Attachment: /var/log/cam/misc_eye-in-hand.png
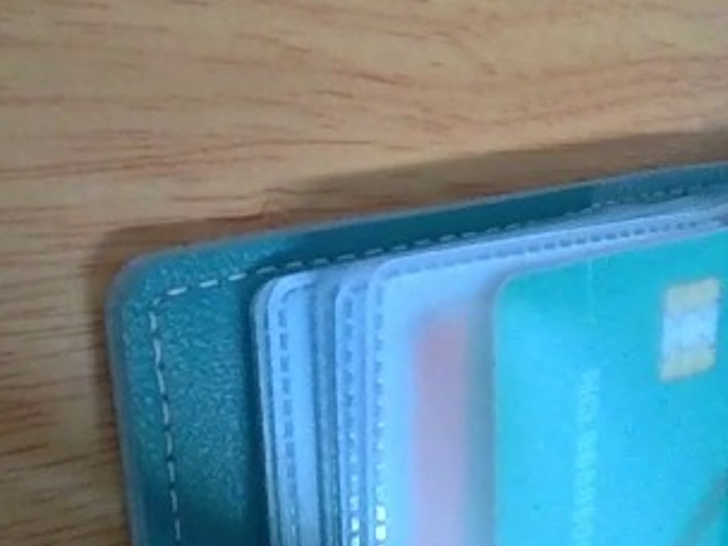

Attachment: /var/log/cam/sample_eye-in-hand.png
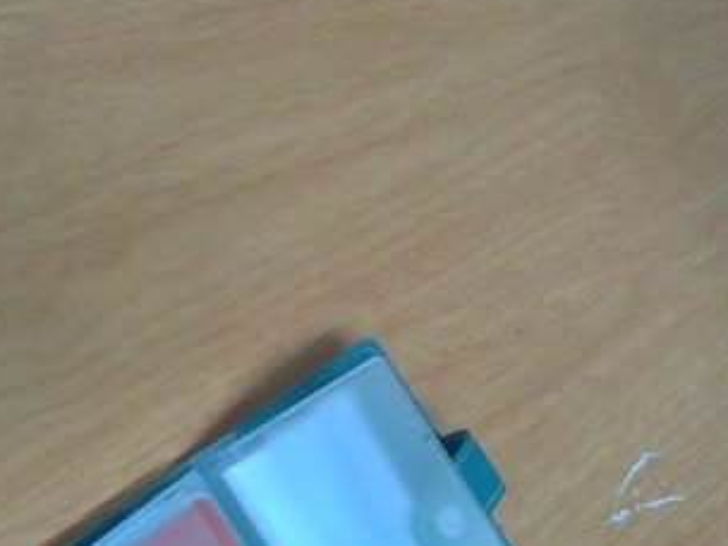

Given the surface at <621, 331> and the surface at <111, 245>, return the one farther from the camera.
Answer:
In terms of distance to the camera, between the surface at <621, 331> and the surface at <111, 245> the larger belongs to the surface at <621, 331>.
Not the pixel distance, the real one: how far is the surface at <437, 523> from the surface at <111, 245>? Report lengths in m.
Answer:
The surface at <437, 523> and the surface at <111, 245> sit about 0.129 m from each other.
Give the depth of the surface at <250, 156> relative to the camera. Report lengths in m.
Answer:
Along the camera's viewing axis, the surface at <250, 156> is 0.322 m out.
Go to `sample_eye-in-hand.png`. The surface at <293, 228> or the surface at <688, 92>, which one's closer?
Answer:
Between the surface at <688, 92> and the surface at <293, 228>, the one that comes first in depth is the surface at <293, 228>.
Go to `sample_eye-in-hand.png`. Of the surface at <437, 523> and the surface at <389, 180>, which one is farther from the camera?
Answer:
Comparing how far the surface at <389, 180> and the surface at <437, 523> are from the camera, the farther is the surface at <389, 180>.
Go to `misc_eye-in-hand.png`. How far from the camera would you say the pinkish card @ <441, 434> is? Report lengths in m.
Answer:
The distance between the lens and the pinkish card @ <441, 434> is 0.090 m.
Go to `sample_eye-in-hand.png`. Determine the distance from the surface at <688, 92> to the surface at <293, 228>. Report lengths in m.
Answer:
The surface at <688, 92> and the surface at <293, 228> sit about 0.249 m from each other.
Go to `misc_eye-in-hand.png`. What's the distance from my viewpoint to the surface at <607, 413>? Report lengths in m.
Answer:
The range from the camera to the surface at <607, 413> is 0.101 m.
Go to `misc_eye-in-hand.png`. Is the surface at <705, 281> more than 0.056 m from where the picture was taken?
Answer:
yes
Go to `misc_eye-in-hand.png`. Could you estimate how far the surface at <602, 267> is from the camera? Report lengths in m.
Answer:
Looking through the camera, the surface at <602, 267> is about 0.096 m away.
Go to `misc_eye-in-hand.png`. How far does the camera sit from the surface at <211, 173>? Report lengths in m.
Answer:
From where the picture was taken, the surface at <211, 173> is about 0.084 m away.
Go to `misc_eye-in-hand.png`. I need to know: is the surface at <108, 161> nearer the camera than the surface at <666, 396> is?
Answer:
yes
